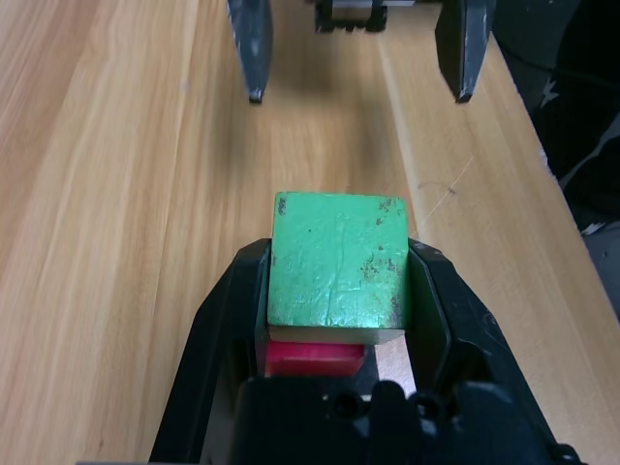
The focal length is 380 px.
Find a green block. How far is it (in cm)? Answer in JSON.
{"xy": [339, 288], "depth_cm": 10.1}
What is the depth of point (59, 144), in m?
0.234
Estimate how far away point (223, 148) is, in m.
0.234
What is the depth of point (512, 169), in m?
0.227
